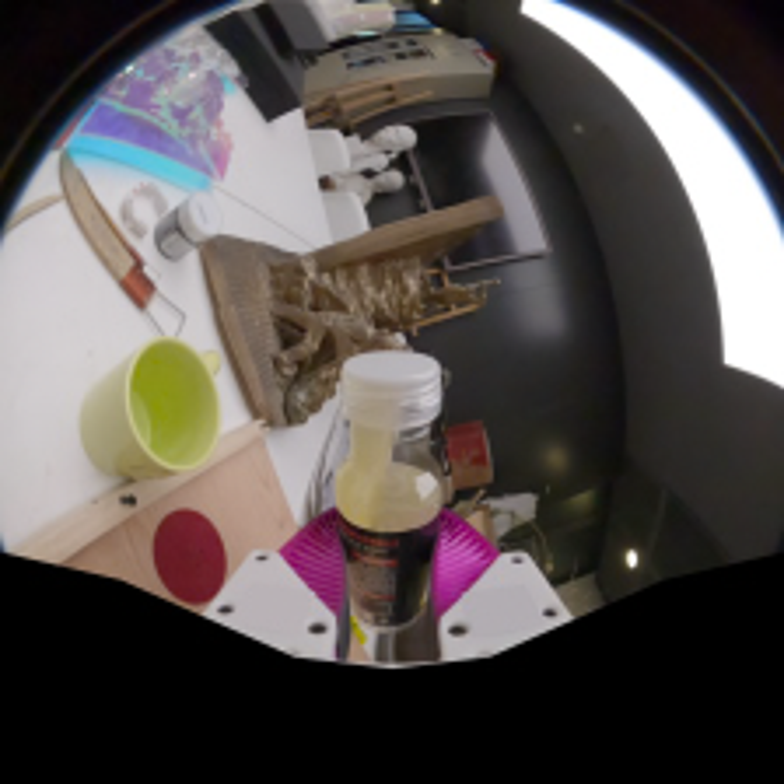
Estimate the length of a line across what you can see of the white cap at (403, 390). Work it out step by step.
Actual size ≈ 3.2 cm
Edge pixels: (341, 390), (439, 390)
Size in the image = 439 - 341 = 98 px
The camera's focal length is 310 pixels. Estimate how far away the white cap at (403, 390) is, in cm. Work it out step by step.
Depth = focal length × actual size / size in the image = 310 × 3.2 / 98 = 10.1 cm
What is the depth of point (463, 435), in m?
2.076
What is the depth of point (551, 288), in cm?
217.0
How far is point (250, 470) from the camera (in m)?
0.321
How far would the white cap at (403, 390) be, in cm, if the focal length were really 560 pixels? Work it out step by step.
Depth = focal length × actual size / size in the image = 560 × 3.2 / 98 = 18.3 cm
